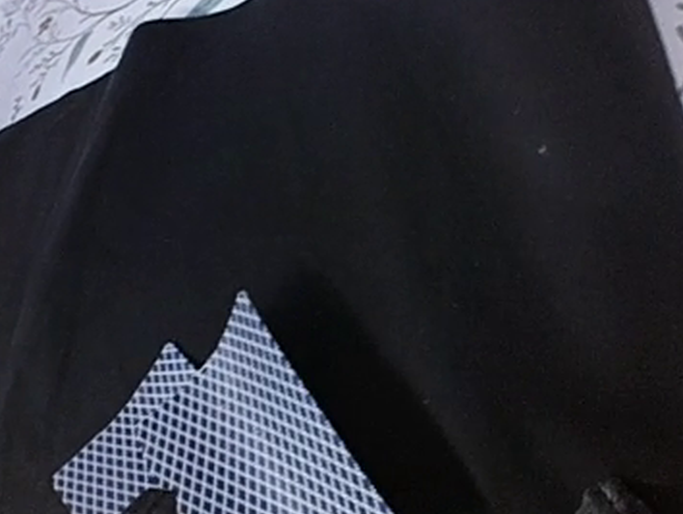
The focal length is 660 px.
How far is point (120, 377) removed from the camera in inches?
7.99

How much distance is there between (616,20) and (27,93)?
1.087 feet

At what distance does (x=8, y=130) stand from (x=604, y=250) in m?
0.328

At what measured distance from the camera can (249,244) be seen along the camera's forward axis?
0.191 m

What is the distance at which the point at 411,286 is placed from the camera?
148 millimetres

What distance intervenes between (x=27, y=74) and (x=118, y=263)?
19.7 centimetres

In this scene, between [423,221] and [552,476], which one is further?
[423,221]

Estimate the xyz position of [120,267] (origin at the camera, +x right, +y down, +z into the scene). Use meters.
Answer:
(-0.076, 0.005, 0.220)

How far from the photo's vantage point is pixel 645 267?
0.313 feet

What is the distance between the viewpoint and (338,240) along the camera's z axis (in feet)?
0.550

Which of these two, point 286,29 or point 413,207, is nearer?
point 413,207

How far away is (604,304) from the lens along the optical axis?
0.099 metres

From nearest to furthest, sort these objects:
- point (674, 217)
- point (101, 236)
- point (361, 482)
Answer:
point (674, 217), point (361, 482), point (101, 236)

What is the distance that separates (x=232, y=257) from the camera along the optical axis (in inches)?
7.60

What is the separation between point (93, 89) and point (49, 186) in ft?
0.167

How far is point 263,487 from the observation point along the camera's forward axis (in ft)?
0.523

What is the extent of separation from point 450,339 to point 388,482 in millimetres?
36

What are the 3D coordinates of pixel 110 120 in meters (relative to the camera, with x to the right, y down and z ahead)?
(-0.093, -0.053, 0.250)

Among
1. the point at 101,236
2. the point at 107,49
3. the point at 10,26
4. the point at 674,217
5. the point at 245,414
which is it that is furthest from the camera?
the point at 10,26

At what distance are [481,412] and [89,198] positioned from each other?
0.174m

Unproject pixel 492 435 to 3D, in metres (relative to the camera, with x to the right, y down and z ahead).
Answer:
(0.031, 0.037, 0.130)

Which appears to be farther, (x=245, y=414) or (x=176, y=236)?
(x=176, y=236)

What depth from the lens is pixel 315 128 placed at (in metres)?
0.185
